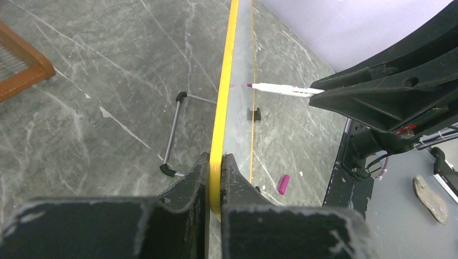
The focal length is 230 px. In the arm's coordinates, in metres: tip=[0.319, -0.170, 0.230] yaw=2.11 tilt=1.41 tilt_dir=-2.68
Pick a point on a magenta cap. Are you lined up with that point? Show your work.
Magenta cap: at (285, 180)
Spot straight below the gripper: (218, 158)
Gap right in the image: about 0.241 m
Gap up in the image: about 0.080 m, after correcting for the viewing angle (in raw pixels, the point is below the landing spot)
Image right, in the arm's axes = (cos(yaw), sin(yaw)) = (cos(2.11), sin(2.11)) = (-0.513, 0.858)
Image up, in the arm's axes = (-sin(yaw), cos(yaw)) = (-0.858, -0.513)
Move = gap right * image right + gap up * image up = 0.241 * (-0.513, 0.858) + 0.080 * (-0.858, -0.513) = (-0.192, 0.166) m
Goal = tip + move = (0.319, -0.170) + (-0.192, 0.166) = (0.127, -0.004) m
Distance to move = sqrt((-0.192)^2 + 0.166^2) = 0.254 m
Lined up (within 0.02 m)? 0.254 >= 0.02, so no
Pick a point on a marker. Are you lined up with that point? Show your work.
Marker: at (283, 89)
Spot straight below the gripper: (218, 158)
Gap right in the image: about 0.069 m
Gap up in the image: about 0.088 m
Image right, in the arm's axes = (cos(yaw), sin(yaw)) = (cos(2.11), sin(2.11)) = (-0.513, 0.858)
Image up, in the arm's axes = (-sin(yaw), cos(yaw)) = (-0.858, -0.513)
Move = gap right * image right + gap up * image up = 0.069 * (-0.513, 0.858) + 0.088 * (-0.858, -0.513) = (-0.111, 0.014) m
Goal = tip + move = (0.319, -0.170) + (-0.111, 0.014) = (0.208, -0.156) m
Distance to move = sqrt((-0.111)^2 + 0.014^2) = 0.112 m
Lined up (within 0.02 m)? 0.112 >= 0.02, so no
